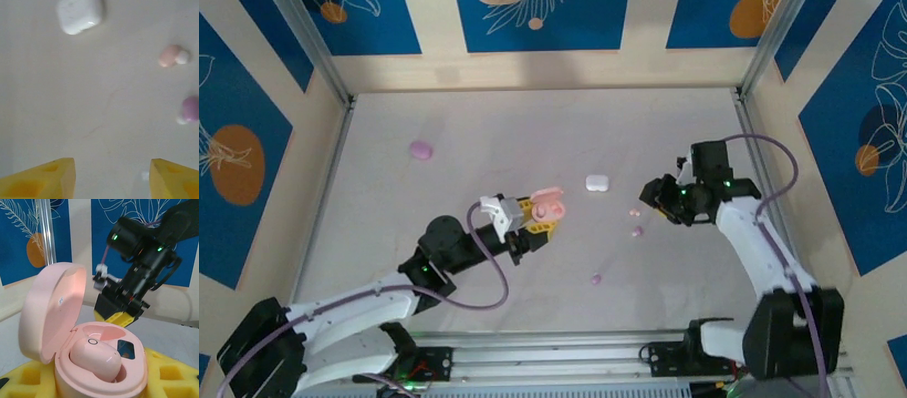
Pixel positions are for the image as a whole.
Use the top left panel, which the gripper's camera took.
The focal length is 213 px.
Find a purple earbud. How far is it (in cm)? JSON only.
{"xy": [191, 108], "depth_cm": 18.7}
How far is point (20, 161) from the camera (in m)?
0.403
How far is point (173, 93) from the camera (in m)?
0.205
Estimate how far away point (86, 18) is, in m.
0.227
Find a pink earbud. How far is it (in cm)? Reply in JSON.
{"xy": [170, 55], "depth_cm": 19.3}
